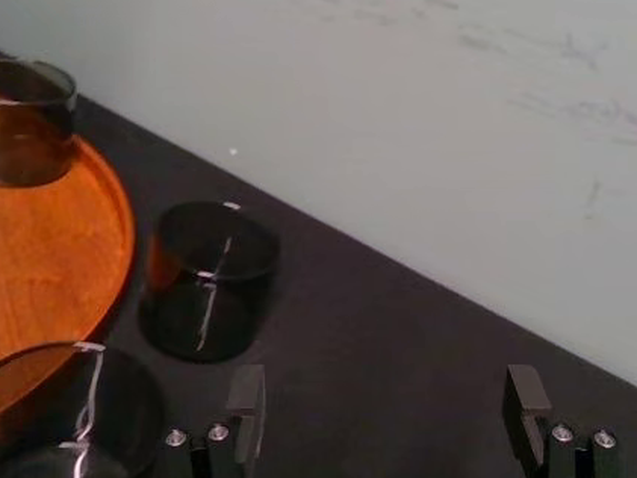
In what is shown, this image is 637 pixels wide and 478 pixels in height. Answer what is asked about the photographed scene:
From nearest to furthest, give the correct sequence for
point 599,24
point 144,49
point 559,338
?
point 599,24 → point 559,338 → point 144,49

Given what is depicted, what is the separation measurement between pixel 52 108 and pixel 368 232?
0.24 metres

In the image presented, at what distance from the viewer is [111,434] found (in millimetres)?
250

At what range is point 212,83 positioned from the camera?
1.564 ft

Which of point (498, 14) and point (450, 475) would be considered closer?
point (450, 475)

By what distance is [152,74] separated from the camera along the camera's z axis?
1.632ft

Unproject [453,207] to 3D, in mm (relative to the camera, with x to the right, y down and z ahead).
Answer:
(100, -23, 434)

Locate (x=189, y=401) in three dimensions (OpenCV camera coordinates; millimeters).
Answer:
(-61, 77, 294)

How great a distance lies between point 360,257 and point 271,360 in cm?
13.6

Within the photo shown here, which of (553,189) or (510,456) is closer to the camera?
(510,456)

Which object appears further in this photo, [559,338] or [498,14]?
[559,338]

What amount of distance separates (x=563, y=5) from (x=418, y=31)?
0.311 feet

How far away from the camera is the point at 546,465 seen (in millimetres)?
147

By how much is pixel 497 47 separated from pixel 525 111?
46 mm

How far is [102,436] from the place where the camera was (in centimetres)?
25.2

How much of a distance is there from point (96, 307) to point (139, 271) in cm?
4.4

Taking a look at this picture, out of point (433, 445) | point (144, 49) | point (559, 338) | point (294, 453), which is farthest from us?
point (144, 49)

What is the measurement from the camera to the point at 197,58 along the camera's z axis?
1.552 ft

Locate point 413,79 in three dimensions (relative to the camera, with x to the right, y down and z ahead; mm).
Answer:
(67, -112, 409)

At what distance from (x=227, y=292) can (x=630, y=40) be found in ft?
0.92

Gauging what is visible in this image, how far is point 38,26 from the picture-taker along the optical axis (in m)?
0.53

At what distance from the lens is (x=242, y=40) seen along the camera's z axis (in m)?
0.45

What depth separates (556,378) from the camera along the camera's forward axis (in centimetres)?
38.9
